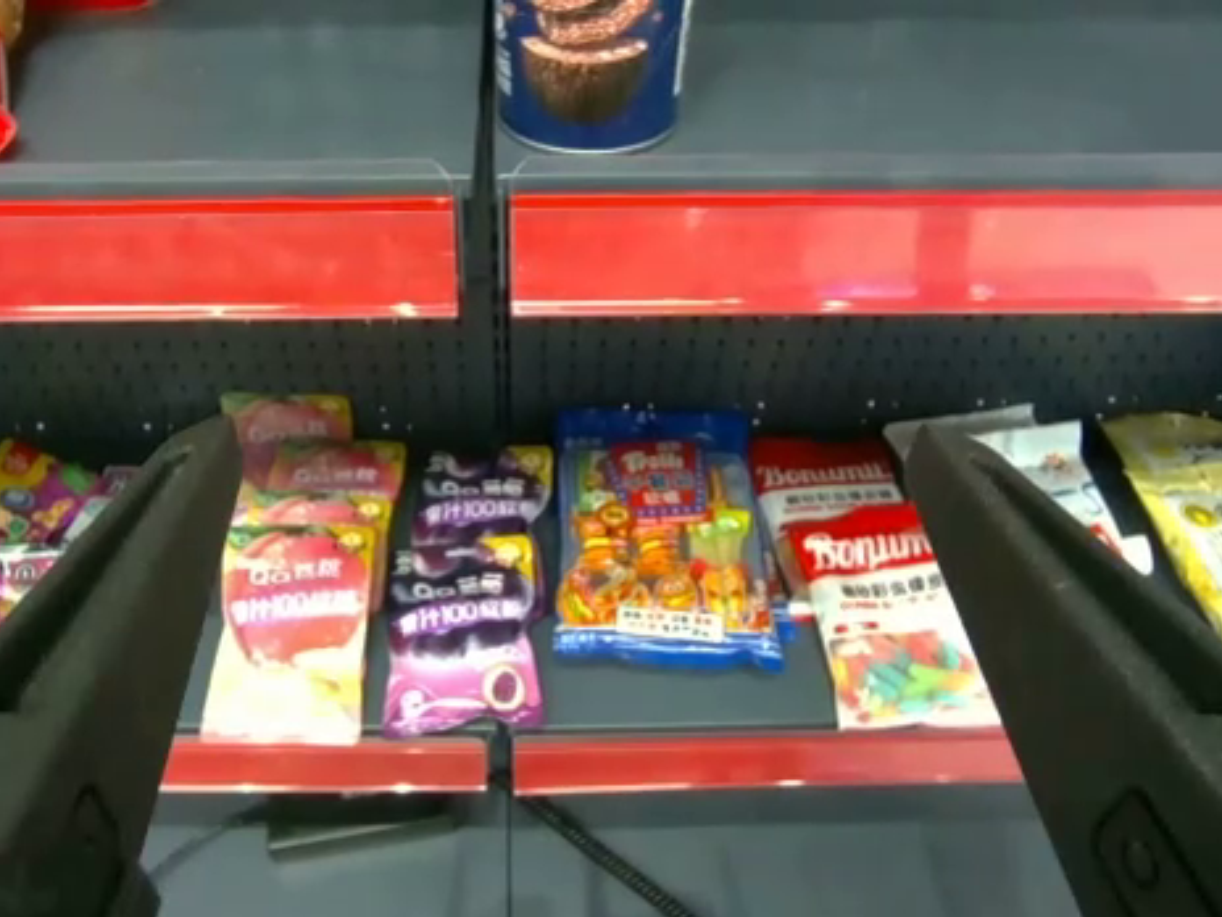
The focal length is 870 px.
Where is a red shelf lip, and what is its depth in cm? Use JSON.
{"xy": [678, 251], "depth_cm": 28.8}
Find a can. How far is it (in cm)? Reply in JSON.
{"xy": [588, 51], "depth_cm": 27.3}
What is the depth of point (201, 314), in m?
0.301
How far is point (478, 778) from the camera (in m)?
0.603
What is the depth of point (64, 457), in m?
0.799
